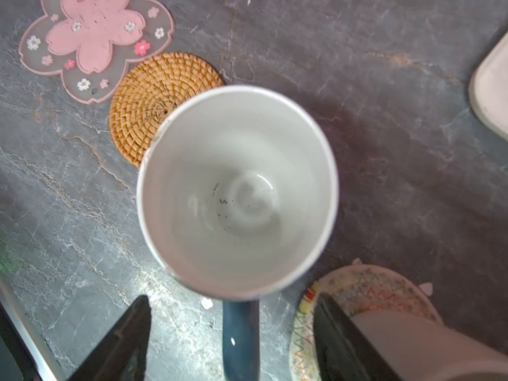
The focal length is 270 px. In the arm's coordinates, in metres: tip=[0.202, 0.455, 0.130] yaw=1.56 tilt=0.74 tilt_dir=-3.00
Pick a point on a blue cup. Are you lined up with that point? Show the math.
Blue cup: at (239, 193)
Where the gripper would land if it went straight down: (226, 309)
Offset right in the image ≈ -0.005 m, after correcting for the viewing angle (in raw pixels, the point is right of the landing spot)
Offset up in the image ≈ 0.056 m
Image right, in the arm's axes = (cos(yaw), sin(yaw)) = (cos(1.56), sin(1.56)) = (0.011, 1.000)
Image up, in the arm's axes = (-sin(yaw), cos(yaw)) = (-1.000, 0.011)
Move = offset right × image right + offset up × image up = -0.005 × (0.011, 1.000) + 0.056 × (-1.000, 0.011) = (-0.056, -0.004) m
Target = tip + move = (0.202, 0.455) + (-0.056, -0.004) = (0.146, 0.451) m
Length of the move = √((-0.056)² + (-0.004)²) = 0.056 m
Lined up (within 0.02 m)? 0.056 ≥ 0.02, so no
